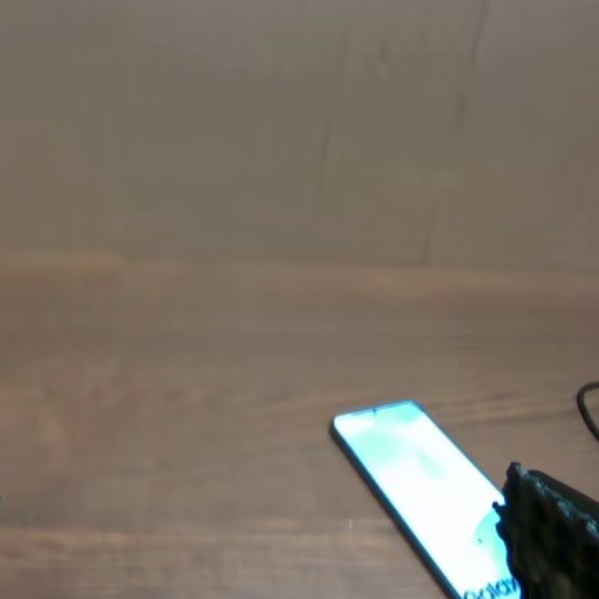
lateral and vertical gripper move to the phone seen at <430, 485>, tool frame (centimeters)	right by 11.3 / down by 18.3
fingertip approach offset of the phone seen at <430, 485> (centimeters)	18.5
